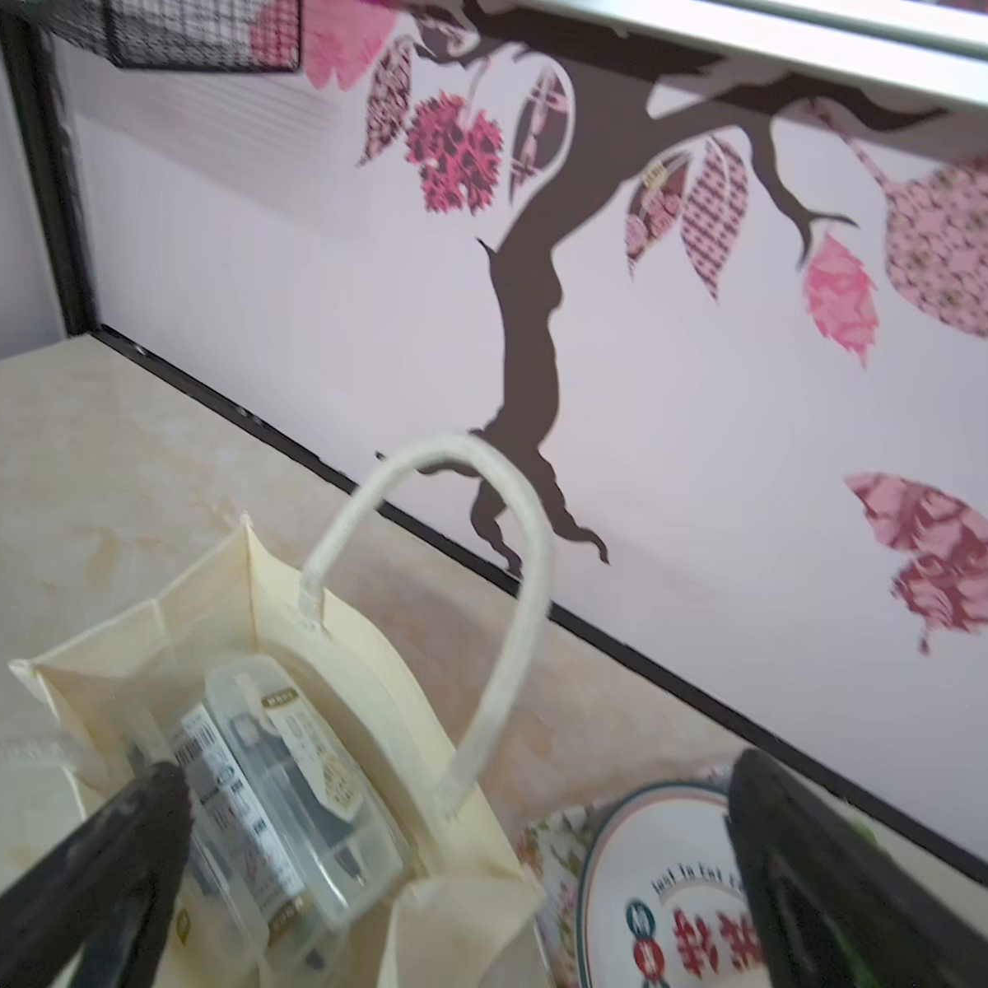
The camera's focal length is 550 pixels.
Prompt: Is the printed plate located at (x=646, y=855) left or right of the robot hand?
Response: right

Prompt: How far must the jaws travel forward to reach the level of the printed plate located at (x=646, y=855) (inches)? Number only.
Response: 6.0

